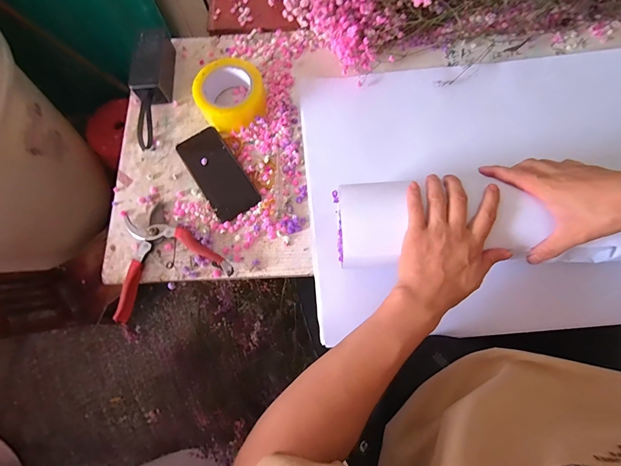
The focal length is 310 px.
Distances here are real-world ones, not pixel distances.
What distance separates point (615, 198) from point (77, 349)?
4.473ft

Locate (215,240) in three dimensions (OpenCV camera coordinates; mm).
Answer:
(-147, 12, 482)

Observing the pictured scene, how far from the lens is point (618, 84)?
538 millimetres

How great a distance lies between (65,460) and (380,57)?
1401 mm

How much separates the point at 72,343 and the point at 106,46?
37.56 inches

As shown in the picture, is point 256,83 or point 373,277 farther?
point 256,83

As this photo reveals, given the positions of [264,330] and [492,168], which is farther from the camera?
[264,330]

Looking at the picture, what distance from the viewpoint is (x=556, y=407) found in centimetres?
27.8

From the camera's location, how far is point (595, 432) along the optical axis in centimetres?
24.2

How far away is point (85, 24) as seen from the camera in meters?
0.888

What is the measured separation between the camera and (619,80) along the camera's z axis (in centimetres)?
54.0

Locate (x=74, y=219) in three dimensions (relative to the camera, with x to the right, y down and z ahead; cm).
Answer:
(-75.1, -4.2, 98.6)

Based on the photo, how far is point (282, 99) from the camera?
54.8cm

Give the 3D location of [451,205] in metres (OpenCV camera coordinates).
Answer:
(0.162, -0.032, 0.357)

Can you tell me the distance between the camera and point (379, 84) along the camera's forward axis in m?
0.545

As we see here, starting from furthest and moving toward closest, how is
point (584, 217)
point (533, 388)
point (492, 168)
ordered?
point (492, 168), point (584, 217), point (533, 388)

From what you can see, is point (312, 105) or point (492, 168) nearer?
point (492, 168)

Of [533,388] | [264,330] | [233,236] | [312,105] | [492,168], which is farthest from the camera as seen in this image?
[264,330]

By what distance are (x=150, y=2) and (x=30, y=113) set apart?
0.418 m

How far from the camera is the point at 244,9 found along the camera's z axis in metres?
0.627

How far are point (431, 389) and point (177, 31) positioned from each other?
1125 mm

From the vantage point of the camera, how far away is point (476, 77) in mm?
543

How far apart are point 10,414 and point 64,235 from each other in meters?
0.628
